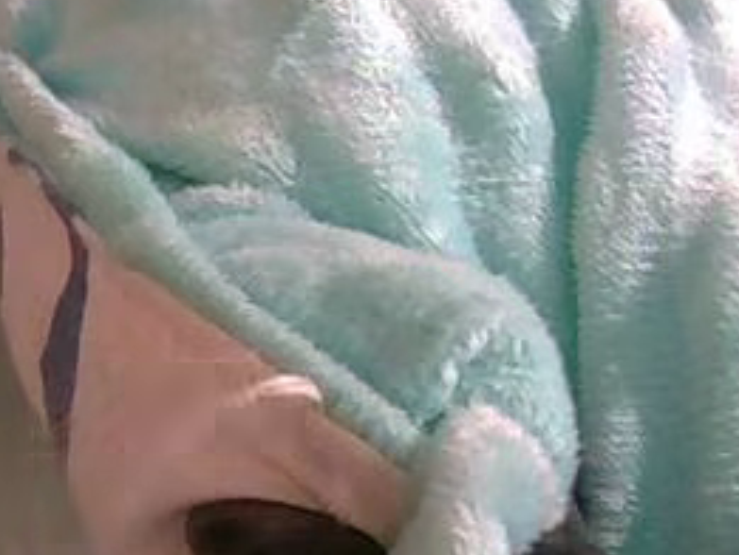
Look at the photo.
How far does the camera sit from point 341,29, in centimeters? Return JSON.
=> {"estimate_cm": 12.0}
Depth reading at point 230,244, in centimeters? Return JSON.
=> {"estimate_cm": 10.4}
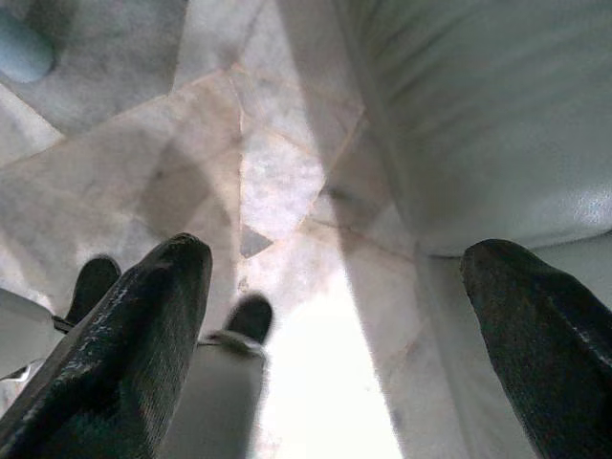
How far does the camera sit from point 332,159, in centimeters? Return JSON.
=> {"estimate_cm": 66.5}
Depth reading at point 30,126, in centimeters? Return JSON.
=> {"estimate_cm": 65.2}
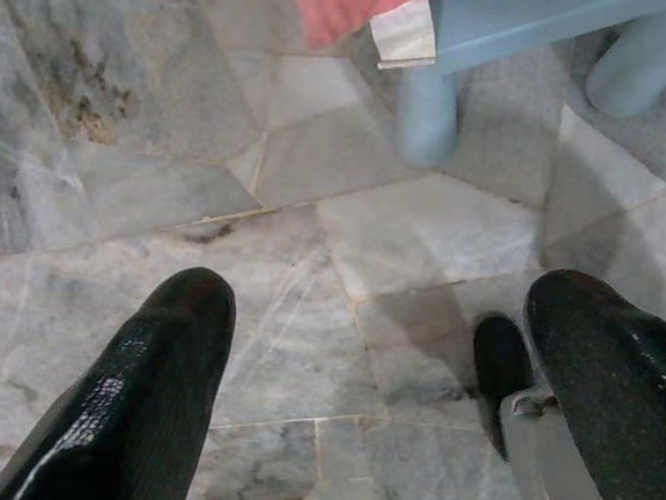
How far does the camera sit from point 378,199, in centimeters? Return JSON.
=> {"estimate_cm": 68.4}
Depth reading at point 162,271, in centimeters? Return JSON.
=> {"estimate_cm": 75.8}
